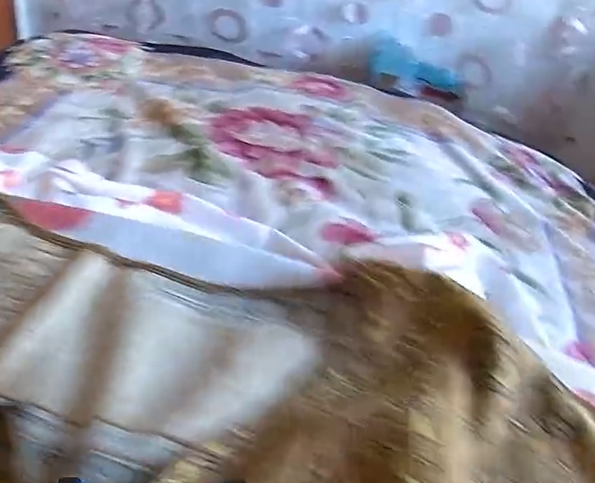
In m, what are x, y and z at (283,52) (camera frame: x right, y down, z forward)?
(-0.014, -0.698, 1.798)

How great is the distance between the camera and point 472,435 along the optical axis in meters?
0.17

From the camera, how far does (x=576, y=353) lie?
65.1 cm

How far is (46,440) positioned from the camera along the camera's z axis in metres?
0.14

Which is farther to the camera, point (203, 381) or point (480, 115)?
point (480, 115)

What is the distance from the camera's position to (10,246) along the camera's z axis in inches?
8.59

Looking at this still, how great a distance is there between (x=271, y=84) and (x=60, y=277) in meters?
1.01

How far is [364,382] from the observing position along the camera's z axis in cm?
18.6

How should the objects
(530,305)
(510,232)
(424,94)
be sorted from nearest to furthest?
(530,305), (510,232), (424,94)

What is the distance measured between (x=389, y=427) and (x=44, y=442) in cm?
11.9

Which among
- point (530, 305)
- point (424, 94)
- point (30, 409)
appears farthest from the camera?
point (424, 94)

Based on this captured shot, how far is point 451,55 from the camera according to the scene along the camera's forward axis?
66.13 inches

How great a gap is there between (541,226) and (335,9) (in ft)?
3.71

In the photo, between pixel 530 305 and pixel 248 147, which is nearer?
pixel 530 305

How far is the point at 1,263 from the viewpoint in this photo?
208 mm

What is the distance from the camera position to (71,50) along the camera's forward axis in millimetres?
1109

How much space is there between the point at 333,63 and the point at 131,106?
1.03 metres

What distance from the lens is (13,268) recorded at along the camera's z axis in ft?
0.68

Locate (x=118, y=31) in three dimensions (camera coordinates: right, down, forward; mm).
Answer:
(-633, -871, 1839)

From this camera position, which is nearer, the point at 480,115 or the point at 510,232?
the point at 510,232

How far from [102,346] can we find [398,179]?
767 mm

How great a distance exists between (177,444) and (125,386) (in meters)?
0.03

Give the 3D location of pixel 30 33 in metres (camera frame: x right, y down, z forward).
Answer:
(-1.045, -0.975, 1.877)
